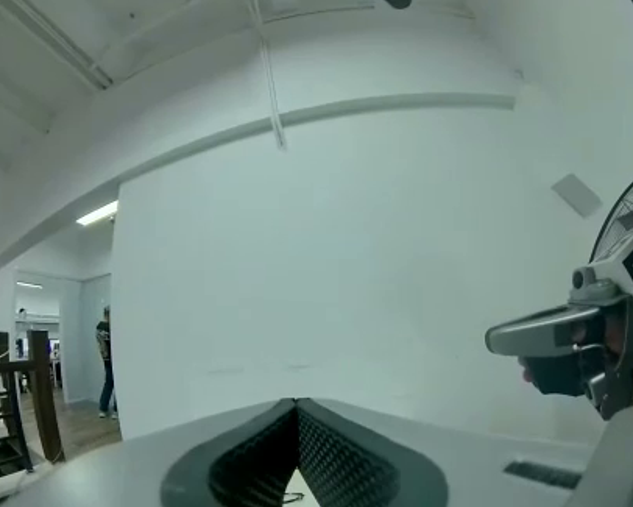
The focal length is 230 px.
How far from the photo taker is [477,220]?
881 mm

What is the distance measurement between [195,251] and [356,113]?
1006 millimetres

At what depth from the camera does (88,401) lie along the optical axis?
2.565m

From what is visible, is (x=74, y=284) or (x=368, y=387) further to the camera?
(x=74, y=284)

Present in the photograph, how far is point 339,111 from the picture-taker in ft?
3.577

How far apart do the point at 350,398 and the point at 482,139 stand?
4.218ft

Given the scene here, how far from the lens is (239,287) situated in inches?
35.73

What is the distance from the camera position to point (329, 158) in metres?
1.028

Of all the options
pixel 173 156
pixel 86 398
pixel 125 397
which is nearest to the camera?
pixel 125 397

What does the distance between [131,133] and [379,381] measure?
6.711 ft

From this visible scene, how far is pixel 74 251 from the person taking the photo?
296.4 cm

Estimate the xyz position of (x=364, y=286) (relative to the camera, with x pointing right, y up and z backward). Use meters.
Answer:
(0.176, -0.118, -0.857)

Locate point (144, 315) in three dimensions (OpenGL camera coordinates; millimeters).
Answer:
(-821, -282, -923)

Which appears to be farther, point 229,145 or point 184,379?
point 229,145

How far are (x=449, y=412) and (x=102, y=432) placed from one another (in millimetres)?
3891

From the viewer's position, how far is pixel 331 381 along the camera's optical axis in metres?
0.770

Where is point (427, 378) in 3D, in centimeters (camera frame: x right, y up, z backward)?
(40.9, -43.3, -73.8)

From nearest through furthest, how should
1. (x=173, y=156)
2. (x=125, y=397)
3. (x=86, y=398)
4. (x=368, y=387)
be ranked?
(x=368, y=387), (x=125, y=397), (x=173, y=156), (x=86, y=398)

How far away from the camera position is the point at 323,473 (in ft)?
0.220

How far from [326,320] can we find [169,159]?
1.196 m

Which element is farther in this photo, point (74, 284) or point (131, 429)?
point (74, 284)

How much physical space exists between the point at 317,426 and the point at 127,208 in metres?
1.543

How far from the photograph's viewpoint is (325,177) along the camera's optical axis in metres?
1.003
